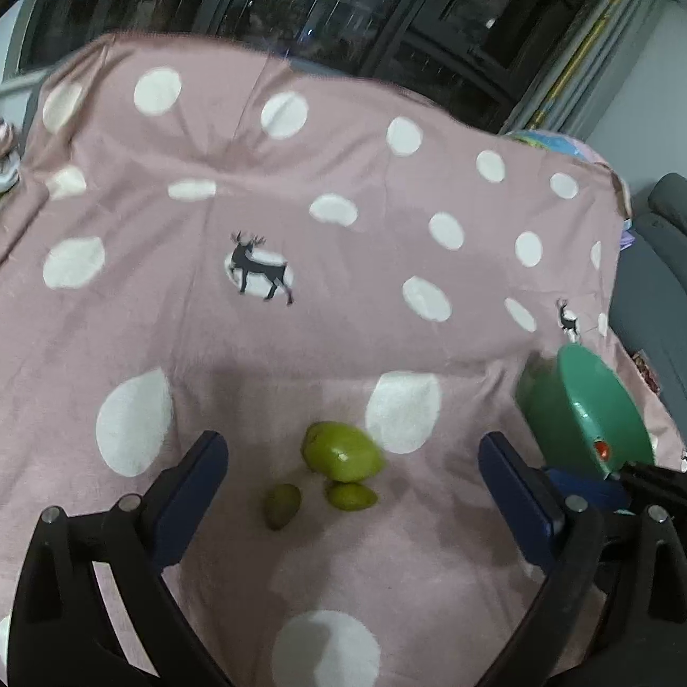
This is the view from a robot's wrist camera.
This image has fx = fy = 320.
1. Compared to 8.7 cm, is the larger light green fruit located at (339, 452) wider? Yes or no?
No
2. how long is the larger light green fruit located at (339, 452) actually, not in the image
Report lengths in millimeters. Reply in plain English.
Judging from the image, the larger light green fruit located at (339, 452) is about 53 mm long.
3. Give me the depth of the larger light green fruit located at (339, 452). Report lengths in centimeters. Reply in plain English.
The distance between the lens and the larger light green fruit located at (339, 452) is 18.3 cm.
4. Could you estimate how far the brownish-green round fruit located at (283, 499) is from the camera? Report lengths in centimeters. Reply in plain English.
The brownish-green round fruit located at (283, 499) is at a depth of 16.5 cm.
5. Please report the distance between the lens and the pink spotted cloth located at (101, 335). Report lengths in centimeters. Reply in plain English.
The pink spotted cloth located at (101, 335) sits 17.9 cm from the camera.
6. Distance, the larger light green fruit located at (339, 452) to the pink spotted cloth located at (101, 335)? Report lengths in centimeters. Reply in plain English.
Measured point to point, the larger light green fruit located at (339, 452) and the pink spotted cloth located at (101, 335) are 18.6 cm apart.
